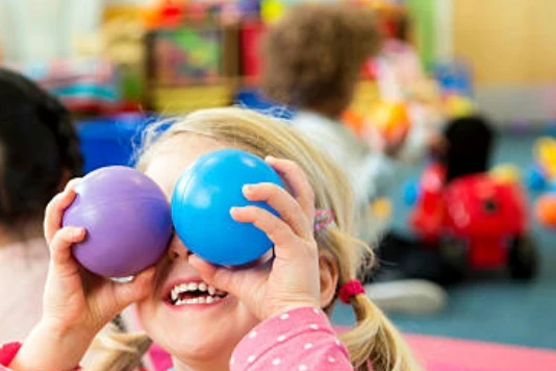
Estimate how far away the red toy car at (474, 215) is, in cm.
278.3
